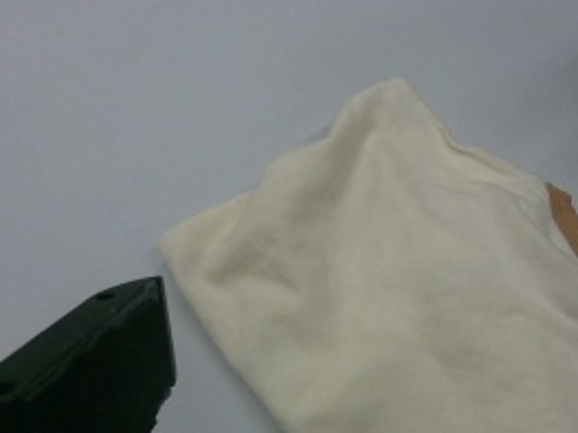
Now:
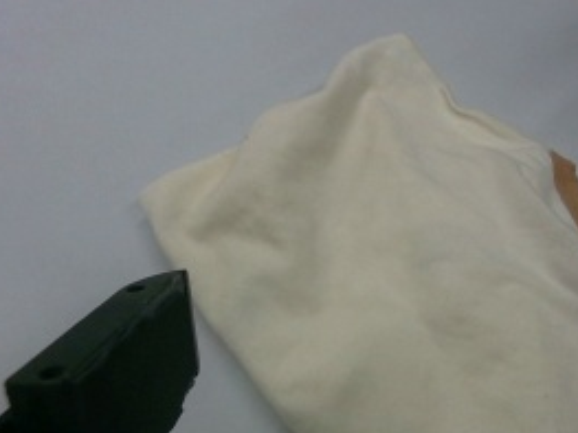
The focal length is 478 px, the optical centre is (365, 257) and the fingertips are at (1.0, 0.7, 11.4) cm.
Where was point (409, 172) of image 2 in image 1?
[413, 210]
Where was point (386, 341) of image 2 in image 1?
[398, 375]
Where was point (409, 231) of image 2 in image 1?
[416, 268]
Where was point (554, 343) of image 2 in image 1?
[559, 371]
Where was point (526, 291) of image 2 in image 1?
[529, 321]
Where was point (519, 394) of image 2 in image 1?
[528, 421]
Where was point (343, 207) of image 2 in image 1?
[352, 246]
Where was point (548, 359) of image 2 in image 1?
[554, 386]
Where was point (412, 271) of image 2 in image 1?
[420, 306]
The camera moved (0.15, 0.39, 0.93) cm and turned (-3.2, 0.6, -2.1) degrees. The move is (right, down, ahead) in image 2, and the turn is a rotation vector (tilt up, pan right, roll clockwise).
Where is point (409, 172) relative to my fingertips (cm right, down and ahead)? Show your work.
In image 1: (413, 210)
Lens distortion: small
Without the rotation = (413, 210) rotated by (3.2, -0.6, 2.1) degrees = (410, 185)
Shift in y = 185 − 172 = 13 px
Pixels from centre = 185 − 257 = -72 px
Depth = (focal length × move down − pixels from centre × move ahead) ÷ shift = (478 × 0.39 − (-72) × 0.93) ÷ 13 = (186.42 − (-66.96)) ÷ 13 = 253.38 ÷ 13 = 19.5 cm
Right of the camera = (x − centre x) × depth ÷ focal length = (409 − 365) × 19.5 ÷ 478 = 1.8 cm
Down from the camera = (y − centre y) × depth ÷ focal length = (172 − 257) × 19.5 ÷ 478 = -3.5 cm
From the fingertips = (right, down, depth) − fingertips = (1.8, -3.5, 19.5) − (1.0, 0.7, 11.4) = (0.8, -4.2, 8.1) cm
Is that point where the fingertips would close? no
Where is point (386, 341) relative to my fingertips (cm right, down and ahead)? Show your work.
In image 1: (398, 375)
Lens distortion: small
Without the rotation = (398, 375) rotated by (3.2, -0.6, 2.1) degrees = (389, 348)
Shift in y = 348 − 341 = 7 px, too small to triangulate
Estimated depth ≈ 15.9 cm
Right of the camera = (x − centre x) × depth ÷ focal length = (386 − 365) × 15.9 ÷ 478 = 0.7 cm
Down from the camera = (y − centre y) × depth ÷ focal length = (341 − 257) × 15.9 ÷ 478 = 2.8 cm
From the fingertips = (right, down, depth) − fingertips = (0.7, 2.8, 15.9) − (1.0, 0.7, 11.4) = (-0.3, 2.1, 4.5) cm
Is that point where the fingertips would close? no
